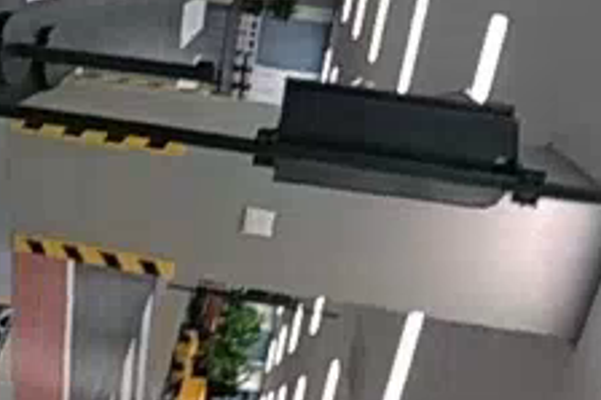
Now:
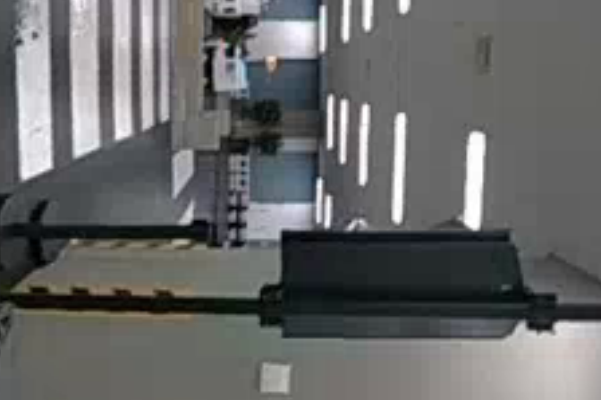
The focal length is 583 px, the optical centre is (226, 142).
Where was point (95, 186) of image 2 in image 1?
[102, 21]
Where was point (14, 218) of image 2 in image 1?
[18, 38]
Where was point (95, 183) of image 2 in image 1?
[103, 18]
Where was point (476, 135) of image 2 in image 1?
[498, 19]
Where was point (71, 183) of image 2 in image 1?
[78, 14]
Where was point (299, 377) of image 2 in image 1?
[283, 223]
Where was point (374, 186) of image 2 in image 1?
[383, 63]
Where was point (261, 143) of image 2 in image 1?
[275, 7]
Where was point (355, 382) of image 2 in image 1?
[334, 235]
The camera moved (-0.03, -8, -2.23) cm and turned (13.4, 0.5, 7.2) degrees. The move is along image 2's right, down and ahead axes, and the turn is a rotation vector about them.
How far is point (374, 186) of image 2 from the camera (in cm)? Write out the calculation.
Match in image 1: (383, 63)
Lens distortion: small
With the camera's turn undone = (383, 63) rotated by (-13.4, -0.5, -7.2) degrees = (374, 181)
Shift in y = 181 - 186 = -5 px, too small to triangulate
Estimated depth ~ 773.7 cm
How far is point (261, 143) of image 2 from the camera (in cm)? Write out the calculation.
Match in image 1: (275, 7)
Lens distortion: small
With the camera's turn undone = (275, 7) rotated by (-13.4, -0.5, -7.2) degrees = (260, 141)
Shift in y = 141 - 143 = -2 px, too small to triangulate
Estimated depth ~ 1302.4 cm
